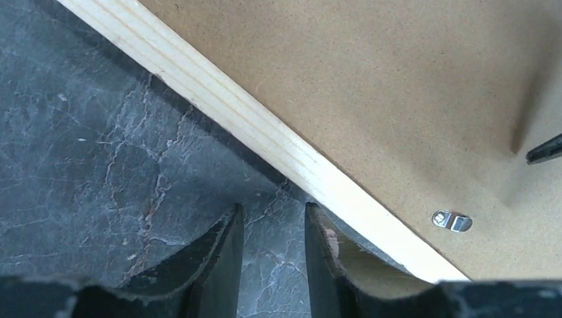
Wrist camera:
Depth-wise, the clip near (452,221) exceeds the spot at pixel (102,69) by 5 centimetres.
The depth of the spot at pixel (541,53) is 16 centimetres.
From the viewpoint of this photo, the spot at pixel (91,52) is 12 centimetres away.
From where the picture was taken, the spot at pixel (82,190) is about 13 centimetres away.
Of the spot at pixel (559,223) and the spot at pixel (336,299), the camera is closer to the spot at pixel (336,299).
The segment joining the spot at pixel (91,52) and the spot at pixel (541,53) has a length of 18 centimetres.
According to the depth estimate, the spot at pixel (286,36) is 13 centimetres from the camera.
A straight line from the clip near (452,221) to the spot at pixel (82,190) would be 16 centimetres long.
